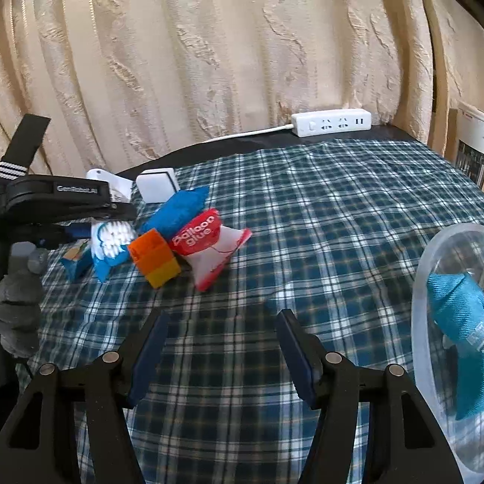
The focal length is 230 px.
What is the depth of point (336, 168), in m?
0.283
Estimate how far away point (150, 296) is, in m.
0.208
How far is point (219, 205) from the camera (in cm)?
28.5
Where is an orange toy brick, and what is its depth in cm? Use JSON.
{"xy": [152, 256], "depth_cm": 19.2}
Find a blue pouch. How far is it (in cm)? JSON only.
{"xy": [185, 204], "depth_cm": 26.7}
